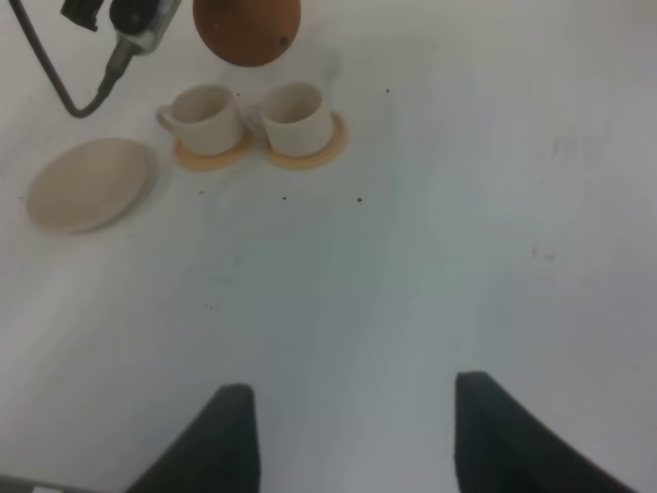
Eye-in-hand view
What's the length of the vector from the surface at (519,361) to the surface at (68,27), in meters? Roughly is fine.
about 0.63 meters
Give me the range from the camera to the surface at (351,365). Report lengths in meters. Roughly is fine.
about 0.36 meters
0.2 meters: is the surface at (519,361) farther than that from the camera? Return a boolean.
true
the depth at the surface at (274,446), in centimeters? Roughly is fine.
about 34 centimeters
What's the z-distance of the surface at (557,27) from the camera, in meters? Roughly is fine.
about 0.52 meters
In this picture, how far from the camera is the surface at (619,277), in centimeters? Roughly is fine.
about 36 centimeters
